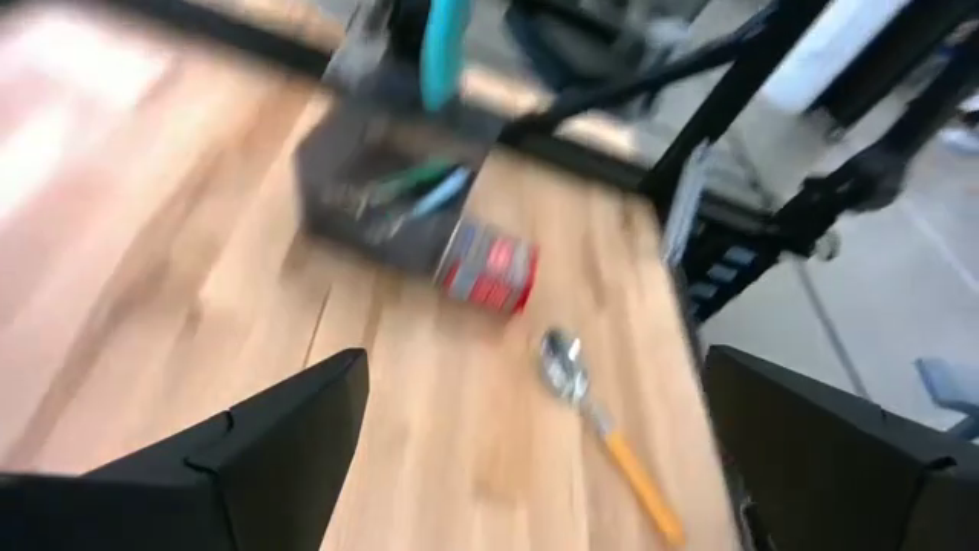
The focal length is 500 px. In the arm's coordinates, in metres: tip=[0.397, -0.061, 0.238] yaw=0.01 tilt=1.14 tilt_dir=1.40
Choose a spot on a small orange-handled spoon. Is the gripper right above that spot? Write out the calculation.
Small orange-handled spoon: pixel (562, 365)
Where the gripper would land: below the picture
Gap right in the picture: about 0.143 m
Gap up in the picture: about 0.180 m
Picture right, in the arm's axes = (cos(yaw), sin(yaw)) = (cos(0.01), sin(0.01)) = (1.000, 0.010)
Picture up, in the arm's axes = (-sin(yaw), cos(yaw)) = (-0.010, 1.000)
Move = gap right * picture right + gap up * picture up = 0.143 * (1.000, 0.010) + 0.180 * (-0.010, 1.000) = (0.141, 0.181) m
Goal = tip + move = (0.397, -0.061) + (0.141, 0.181) = (0.538, 0.120) m
Length of the move = sqrt(0.141^2 + 0.181^2) = 0.229 m
Lined up (within 0.02 m)? 0.229 >= 0.02, so no
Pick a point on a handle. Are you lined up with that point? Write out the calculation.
Handle: pixel (647, 492)
Where the gripper would land: below the picture
Gap right in the picture: about 0.212 m
Gap up in the picture: about 0.082 m
Picture right, in the arm's axes = (cos(yaw), sin(yaw)) = (cos(0.01), sin(0.01)) = (1.000, 0.010)
Picture up, in the arm's axes = (-sin(yaw), cos(yaw)) = (-0.010, 1.000)
Move = gap right * picture right + gap up * picture up = 0.212 * (1.000, 0.010) + 0.082 * (-0.010, 1.000) = (0.211, 0.084) m
Goal = tip + move = (0.397, -0.061) + (0.211, 0.084) = (0.608, 0.023) m
Length of the move = sqrt(0.211^2 + 0.084^2) = 0.227 m
Lined up (within 0.02 m)? 0.227 >= 0.02, so no
